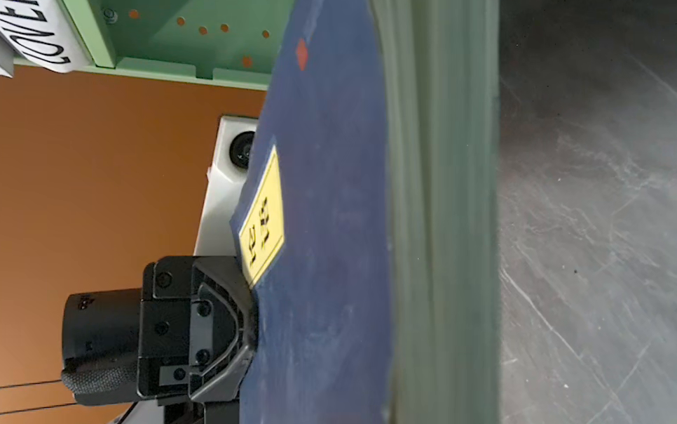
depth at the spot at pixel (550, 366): 30.2 centimeters.
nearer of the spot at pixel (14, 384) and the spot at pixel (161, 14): The spot at pixel (161, 14).
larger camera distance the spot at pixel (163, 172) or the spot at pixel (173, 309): The spot at pixel (163, 172).
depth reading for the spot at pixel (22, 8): 22.0 centimeters.
